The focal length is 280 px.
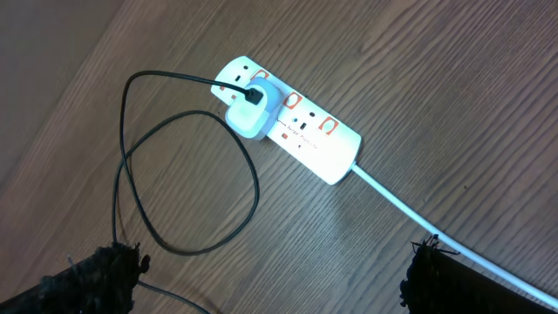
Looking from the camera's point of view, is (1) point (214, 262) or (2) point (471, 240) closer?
(2) point (471, 240)

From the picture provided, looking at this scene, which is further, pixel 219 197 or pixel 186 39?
pixel 186 39

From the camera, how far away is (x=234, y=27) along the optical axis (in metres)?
0.403

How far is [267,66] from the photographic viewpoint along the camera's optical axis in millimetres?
382

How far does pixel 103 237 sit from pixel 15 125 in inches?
11.58

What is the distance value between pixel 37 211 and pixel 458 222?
2.087 feet

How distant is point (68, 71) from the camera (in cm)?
49.2

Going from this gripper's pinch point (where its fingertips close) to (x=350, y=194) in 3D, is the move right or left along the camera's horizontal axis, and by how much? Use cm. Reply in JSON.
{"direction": "right", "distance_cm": 8.7}

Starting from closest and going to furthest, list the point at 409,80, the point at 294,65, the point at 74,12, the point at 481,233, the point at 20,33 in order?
the point at 481,233 → the point at 409,80 → the point at 294,65 → the point at 74,12 → the point at 20,33

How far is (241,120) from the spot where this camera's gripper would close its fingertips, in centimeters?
24.3

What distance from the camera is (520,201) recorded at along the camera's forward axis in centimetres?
28.3

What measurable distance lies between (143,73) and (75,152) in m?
0.182

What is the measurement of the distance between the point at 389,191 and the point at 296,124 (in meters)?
0.130

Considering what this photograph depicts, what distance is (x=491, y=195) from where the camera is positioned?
11.47 inches

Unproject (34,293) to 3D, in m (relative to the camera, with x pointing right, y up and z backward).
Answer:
(-0.051, -0.029, -0.059)

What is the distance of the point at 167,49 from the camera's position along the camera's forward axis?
0.434 metres

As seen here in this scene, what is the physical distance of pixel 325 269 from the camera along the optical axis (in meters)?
0.335

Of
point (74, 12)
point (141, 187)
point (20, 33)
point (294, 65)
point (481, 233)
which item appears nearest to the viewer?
point (481, 233)

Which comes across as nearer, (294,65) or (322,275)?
(322,275)

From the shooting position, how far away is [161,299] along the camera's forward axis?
396mm

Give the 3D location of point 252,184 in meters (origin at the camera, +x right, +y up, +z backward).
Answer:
(-0.031, -0.038, -0.372)

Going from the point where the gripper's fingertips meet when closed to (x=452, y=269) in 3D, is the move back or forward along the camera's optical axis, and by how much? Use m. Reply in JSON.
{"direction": "back", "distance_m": 0.019}

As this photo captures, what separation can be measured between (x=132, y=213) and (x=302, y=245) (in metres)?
0.262

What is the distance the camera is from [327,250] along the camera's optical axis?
336mm

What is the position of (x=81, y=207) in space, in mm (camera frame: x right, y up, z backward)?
(-317, -84, -456)

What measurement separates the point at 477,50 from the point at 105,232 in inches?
21.84

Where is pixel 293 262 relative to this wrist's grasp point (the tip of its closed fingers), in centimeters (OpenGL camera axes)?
(2.1, -9.6, -25.2)
